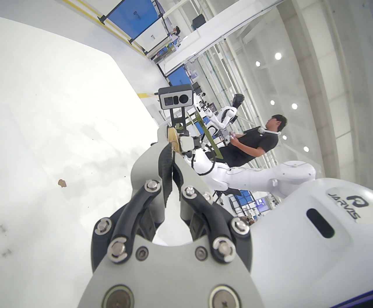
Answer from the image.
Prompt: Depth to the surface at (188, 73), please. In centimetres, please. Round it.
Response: From where the picture was taken, the surface at (188, 73) is about 539 centimetres away.

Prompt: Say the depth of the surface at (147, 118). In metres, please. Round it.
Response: From the viewpoint of this photo, the surface at (147, 118) is 0.67 metres away.

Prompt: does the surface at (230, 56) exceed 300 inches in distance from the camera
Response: no

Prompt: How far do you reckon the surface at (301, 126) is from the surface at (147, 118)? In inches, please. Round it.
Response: The surface at (301, 126) and the surface at (147, 118) sit about 235 inches from each other.

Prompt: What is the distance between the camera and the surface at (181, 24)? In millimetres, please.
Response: From the viewpoint of this photo, the surface at (181, 24) is 4504 millimetres away.

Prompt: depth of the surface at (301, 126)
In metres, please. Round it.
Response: The camera sees the surface at (301, 126) at a depth of 4.57 metres.

